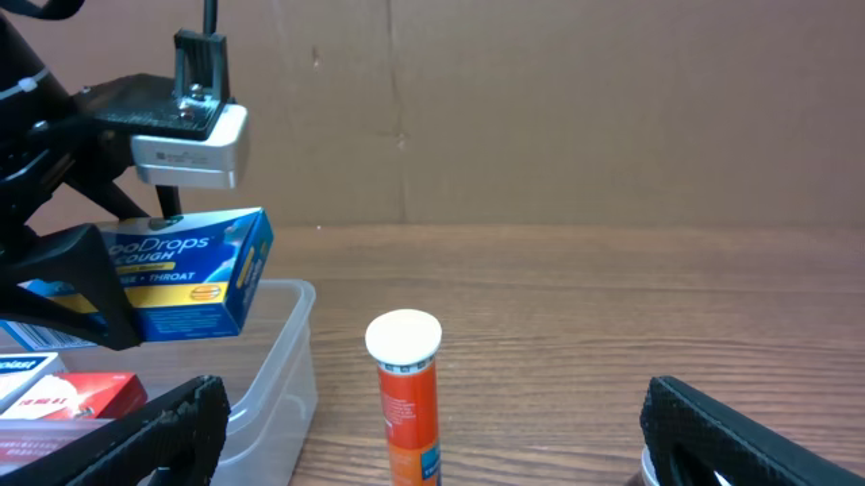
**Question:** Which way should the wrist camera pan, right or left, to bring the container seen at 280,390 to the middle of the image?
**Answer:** Left.

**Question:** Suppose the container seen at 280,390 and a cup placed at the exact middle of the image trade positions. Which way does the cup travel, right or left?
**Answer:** Left.

